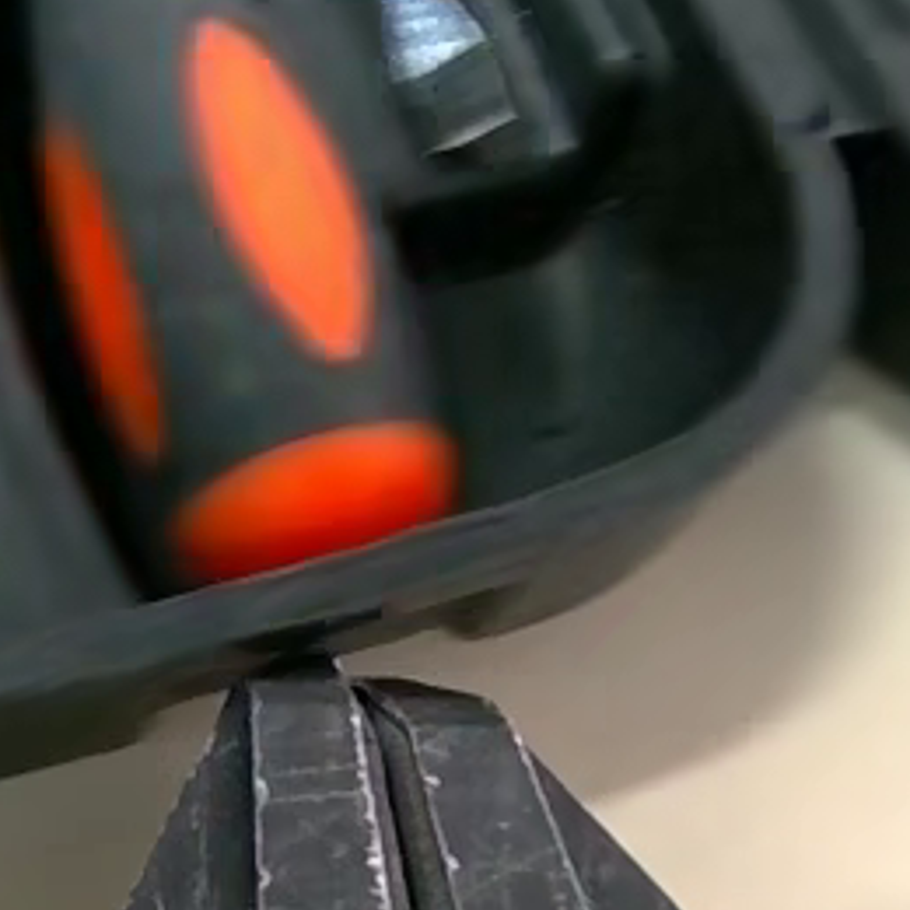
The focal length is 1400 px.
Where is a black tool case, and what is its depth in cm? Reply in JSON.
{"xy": [740, 183], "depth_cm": 11.9}
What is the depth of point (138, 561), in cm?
11.4
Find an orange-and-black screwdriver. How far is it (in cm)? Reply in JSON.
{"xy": [218, 246], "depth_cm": 11.0}
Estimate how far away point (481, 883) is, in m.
0.071
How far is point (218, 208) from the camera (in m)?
0.110
